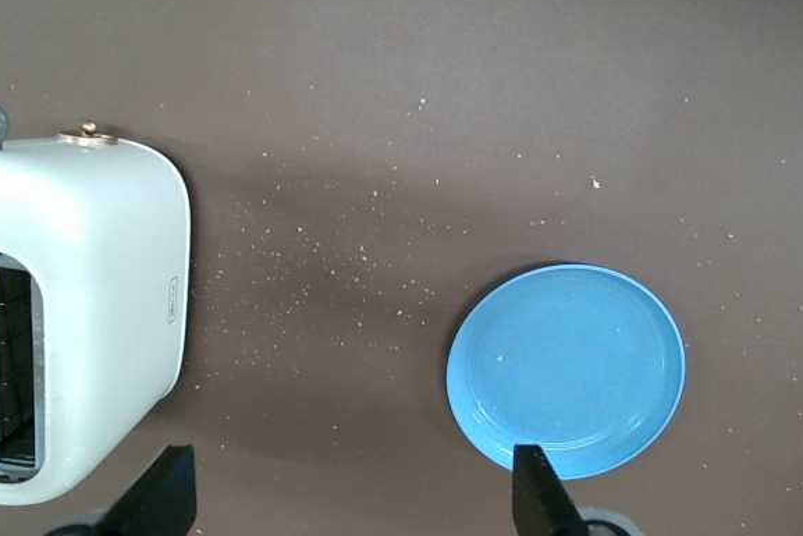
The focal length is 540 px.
Prompt: From the wrist camera's view, if the gripper slides left, is it moving away from or toward the toaster?
Response: toward

Prompt: Seen from the wrist camera, if the gripper carried a box over to the toaster, which way would the gripper move, right or left?
Response: left

